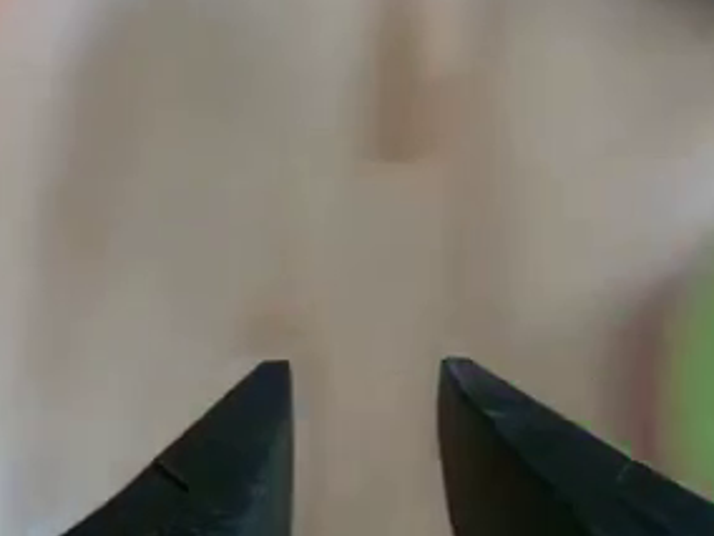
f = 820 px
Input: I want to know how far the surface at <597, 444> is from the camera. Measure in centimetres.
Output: 8.2 centimetres
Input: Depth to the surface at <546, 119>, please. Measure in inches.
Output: 9.7 inches
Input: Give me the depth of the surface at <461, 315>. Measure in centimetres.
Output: 37.9 centimetres
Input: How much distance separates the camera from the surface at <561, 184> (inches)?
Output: 9.4 inches
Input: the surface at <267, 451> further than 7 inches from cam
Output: no
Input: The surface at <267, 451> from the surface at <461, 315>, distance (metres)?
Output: 0.307 metres
